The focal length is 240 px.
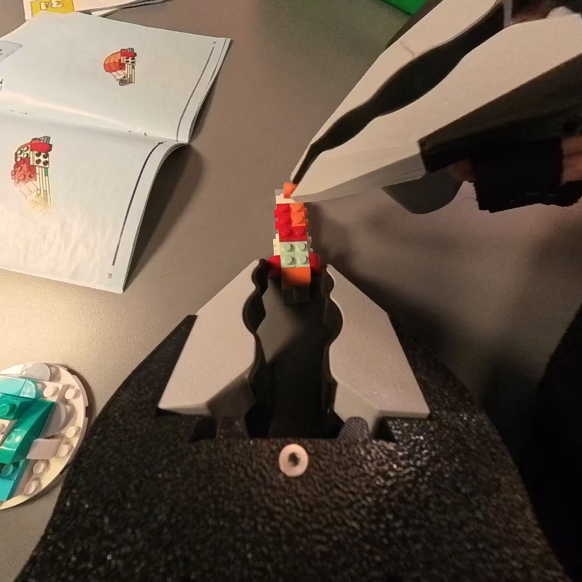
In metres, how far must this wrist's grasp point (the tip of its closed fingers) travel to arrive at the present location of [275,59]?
0.203

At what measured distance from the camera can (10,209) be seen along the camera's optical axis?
0.149 m

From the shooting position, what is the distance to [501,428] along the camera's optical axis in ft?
0.427

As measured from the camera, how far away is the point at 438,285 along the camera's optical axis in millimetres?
155

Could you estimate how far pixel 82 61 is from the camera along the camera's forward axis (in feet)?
0.656

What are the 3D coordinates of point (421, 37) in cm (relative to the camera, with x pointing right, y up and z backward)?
(5.0, 9.8, -9.4)

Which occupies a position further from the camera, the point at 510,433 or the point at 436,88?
the point at 510,433

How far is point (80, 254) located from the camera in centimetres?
14.8

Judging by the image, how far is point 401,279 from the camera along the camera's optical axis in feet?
0.512

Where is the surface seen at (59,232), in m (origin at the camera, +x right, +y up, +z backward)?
(-0.142, 0.036, -0.149)

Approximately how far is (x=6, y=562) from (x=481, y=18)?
28.3 cm

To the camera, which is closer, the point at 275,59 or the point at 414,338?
the point at 414,338

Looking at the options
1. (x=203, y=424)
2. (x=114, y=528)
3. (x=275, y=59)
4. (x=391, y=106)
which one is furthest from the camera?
(x=275, y=59)

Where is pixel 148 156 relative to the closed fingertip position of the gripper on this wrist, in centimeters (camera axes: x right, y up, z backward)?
(-9.3, 7.2, -0.7)

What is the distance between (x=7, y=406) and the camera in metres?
0.111

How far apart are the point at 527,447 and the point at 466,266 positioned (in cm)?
10.3

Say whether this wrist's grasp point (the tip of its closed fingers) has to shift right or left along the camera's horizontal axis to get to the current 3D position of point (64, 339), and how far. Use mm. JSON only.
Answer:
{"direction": "left", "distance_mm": 128}

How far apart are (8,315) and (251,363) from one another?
165mm

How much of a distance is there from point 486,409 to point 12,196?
30.3 cm

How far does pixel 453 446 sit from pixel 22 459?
17.3cm

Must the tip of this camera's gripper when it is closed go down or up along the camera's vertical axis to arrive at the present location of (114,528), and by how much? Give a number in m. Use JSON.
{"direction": "down", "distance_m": 0.055}

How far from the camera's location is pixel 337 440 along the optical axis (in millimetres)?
57

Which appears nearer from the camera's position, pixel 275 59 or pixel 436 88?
pixel 436 88

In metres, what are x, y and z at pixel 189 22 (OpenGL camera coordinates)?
(-0.095, 0.253, -0.230)

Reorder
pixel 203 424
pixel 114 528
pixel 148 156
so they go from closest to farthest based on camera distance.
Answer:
pixel 114 528, pixel 203 424, pixel 148 156

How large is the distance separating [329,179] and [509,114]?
6.0 cm

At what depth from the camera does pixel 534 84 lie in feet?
0.214
